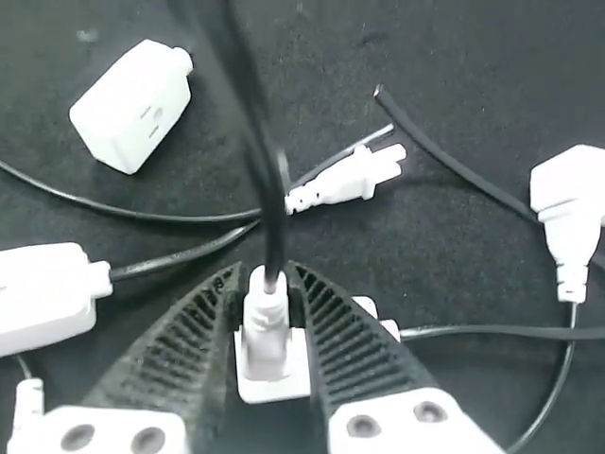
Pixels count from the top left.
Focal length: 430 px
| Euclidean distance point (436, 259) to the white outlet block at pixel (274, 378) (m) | 0.085 |
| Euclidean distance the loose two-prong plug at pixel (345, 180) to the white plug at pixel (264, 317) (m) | 0.076 |
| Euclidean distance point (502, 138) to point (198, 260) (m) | 0.149 |
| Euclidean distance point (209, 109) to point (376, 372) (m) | 0.145 |
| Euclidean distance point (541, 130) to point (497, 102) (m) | 0.024 |
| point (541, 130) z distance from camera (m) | 0.207 |
